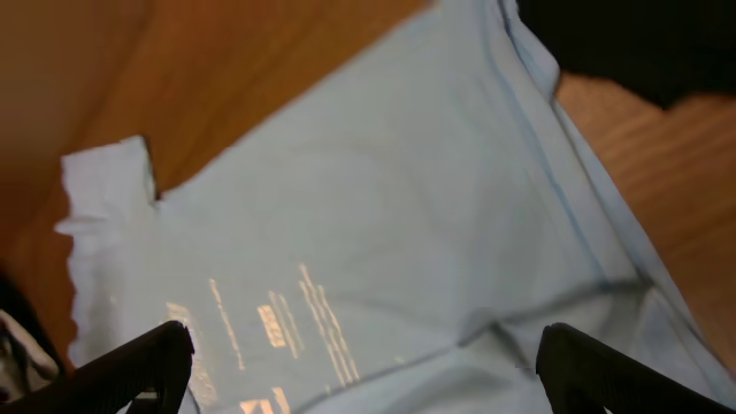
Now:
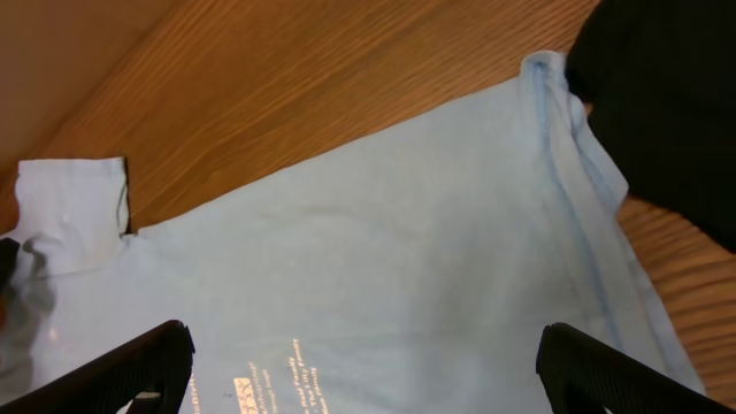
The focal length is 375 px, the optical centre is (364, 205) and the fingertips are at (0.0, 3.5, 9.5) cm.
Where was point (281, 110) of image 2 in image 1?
[266, 65]
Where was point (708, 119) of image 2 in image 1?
out of view
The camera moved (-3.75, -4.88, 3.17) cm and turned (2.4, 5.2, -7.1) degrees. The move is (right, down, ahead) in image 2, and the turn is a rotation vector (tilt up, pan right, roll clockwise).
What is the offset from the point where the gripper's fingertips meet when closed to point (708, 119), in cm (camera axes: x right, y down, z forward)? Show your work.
Same point in image 1: out of view, so can't triangulate
Estimated depth ≈ 18.8 cm
Right of the camera ≈ 17.5 cm
Down from the camera ≈ -4.4 cm
From the fingertips = (right, down, depth) - fingertips = (17.5, -4.4, 18.8) - (0.0, 3.5, 9.5) = (17.5, -7.9, 9.3) cm
If I closed now, would that point be between the fingertips? no
